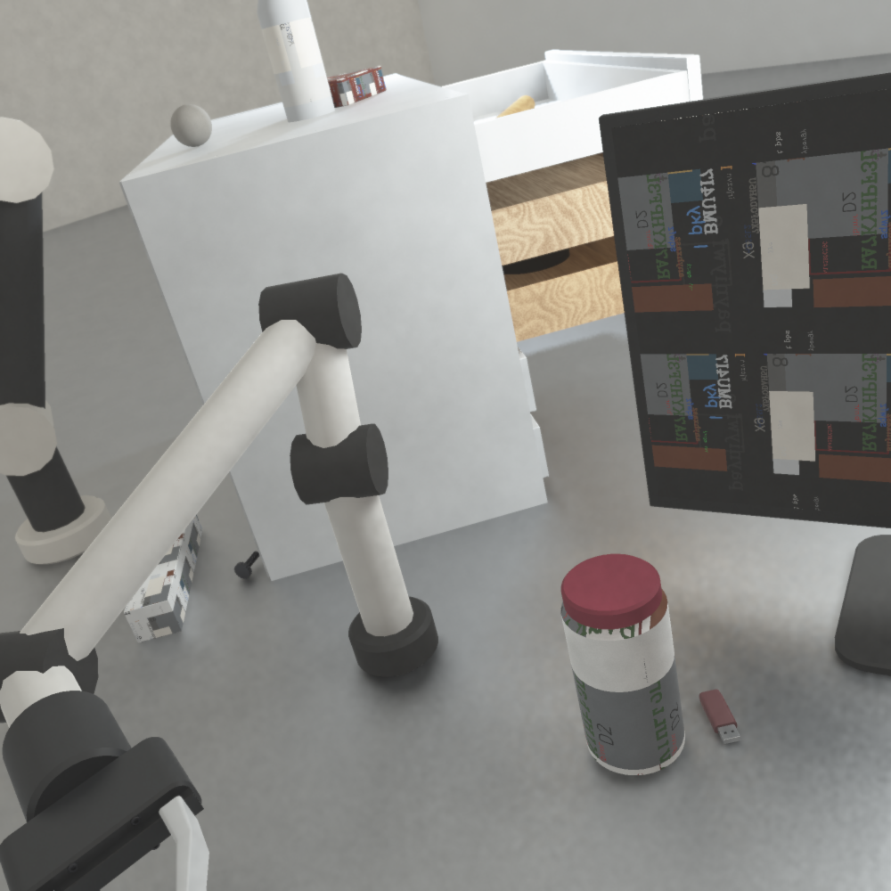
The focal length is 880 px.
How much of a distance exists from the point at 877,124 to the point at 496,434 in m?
0.465

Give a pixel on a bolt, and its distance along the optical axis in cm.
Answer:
(245, 567), 94.3 cm

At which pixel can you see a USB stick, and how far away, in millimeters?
(719, 715), 632 millimeters

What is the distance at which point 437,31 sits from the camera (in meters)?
4.734

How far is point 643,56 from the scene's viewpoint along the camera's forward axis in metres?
0.908

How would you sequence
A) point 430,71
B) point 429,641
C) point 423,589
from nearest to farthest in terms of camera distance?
point 429,641 → point 423,589 → point 430,71

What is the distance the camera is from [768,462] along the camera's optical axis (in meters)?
0.692

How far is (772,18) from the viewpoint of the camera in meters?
3.361

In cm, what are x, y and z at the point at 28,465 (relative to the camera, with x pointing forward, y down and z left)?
(103.0, 2.3, 48.9)

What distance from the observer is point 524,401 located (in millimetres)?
901

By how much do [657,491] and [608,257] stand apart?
15.98 inches

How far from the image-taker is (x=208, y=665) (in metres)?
0.832

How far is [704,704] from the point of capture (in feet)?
2.121

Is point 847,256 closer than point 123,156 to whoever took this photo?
Yes

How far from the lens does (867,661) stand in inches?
25.42

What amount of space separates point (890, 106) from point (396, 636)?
0.531 m

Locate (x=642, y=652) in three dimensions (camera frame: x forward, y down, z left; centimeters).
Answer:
(55.9, 13.2, -12.6)

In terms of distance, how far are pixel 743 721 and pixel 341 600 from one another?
403 mm

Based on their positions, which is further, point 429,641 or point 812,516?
point 429,641
